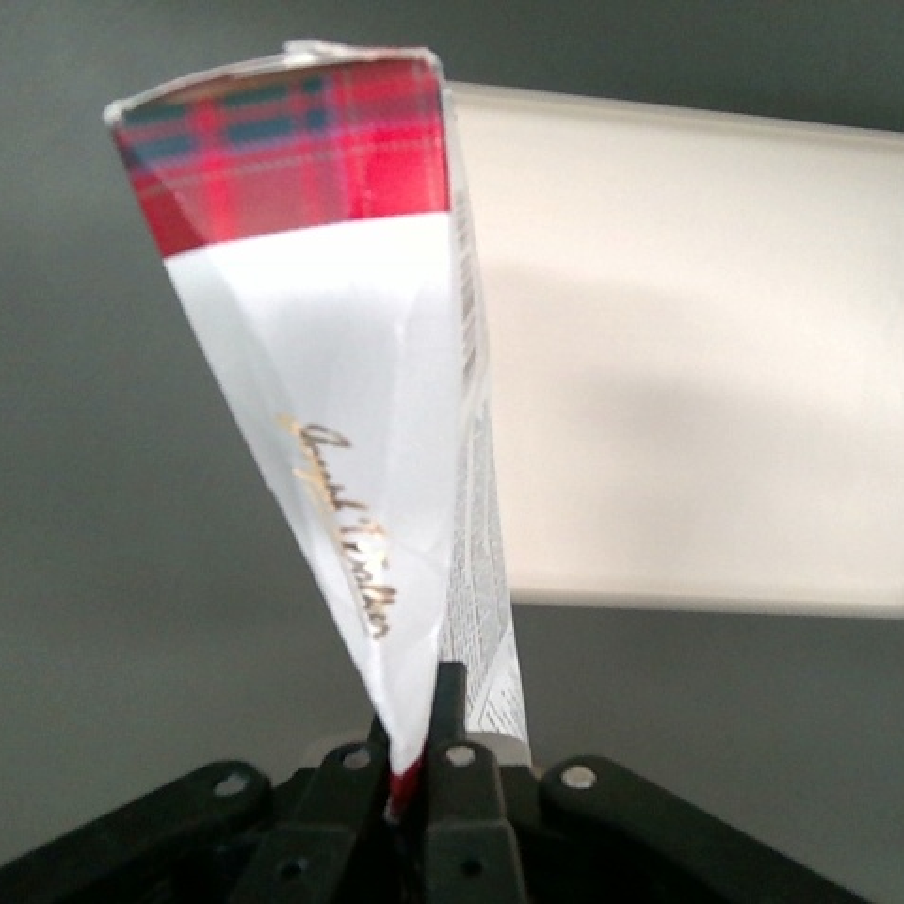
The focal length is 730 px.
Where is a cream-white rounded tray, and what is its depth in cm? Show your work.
Position in the image: (763, 321)
Edges: (709, 607), (764, 119)
Span in the image = √((764 - 709)² + (607 - 119)²) = 491 px
True span ≈ 27.1 cm
Distance from the camera = focal length × true span / span in the image = 730 × 27.1 / 491 = 40.3 cm
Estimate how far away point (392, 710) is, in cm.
12.3
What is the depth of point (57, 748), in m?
0.442
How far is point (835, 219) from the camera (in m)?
0.382
